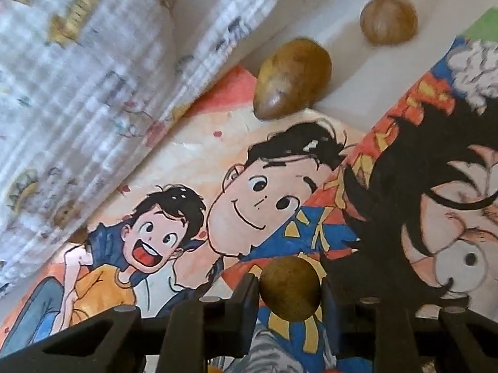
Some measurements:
To carry something from the small brown-green fruit at (289,287) over to the round brown fruit at (388,20), which direction in the camera image does the arm travel, right or left?
Right
To get the white printed cloth at (52,16) more centred, should the arm rotate the camera a bit right?
No
Sorting the pear-like brown fruit at (293,79) and the round brown fruit at (388,20) by pixel x in descending order, which comes first, the round brown fruit at (388,20) or the pear-like brown fruit at (293,79)?
The round brown fruit
Towing the small brown-green fruit at (289,287) and the round brown fruit at (388,20) away from the lens together, is the round brown fruit at (388,20) the trailing one?
No
With depth measured from the camera, does `depth(the pear-like brown fruit at (293,79)) > depth(the small brown-green fruit at (289,287))` hold?
Yes
